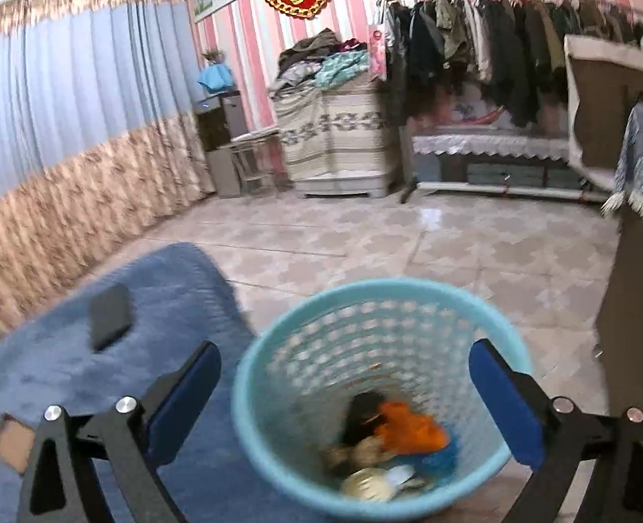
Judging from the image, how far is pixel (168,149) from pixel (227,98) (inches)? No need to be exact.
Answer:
Straight line: 30 in.
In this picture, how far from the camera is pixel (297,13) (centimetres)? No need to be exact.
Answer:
Looks like 191 cm.
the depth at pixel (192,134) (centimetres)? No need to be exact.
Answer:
Roughly 272 cm from the viewpoint.
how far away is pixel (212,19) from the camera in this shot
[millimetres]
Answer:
Close to 2228 mm.
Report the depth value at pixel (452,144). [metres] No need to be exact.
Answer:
Approximately 1.65 m.
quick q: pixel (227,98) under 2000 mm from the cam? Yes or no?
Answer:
No
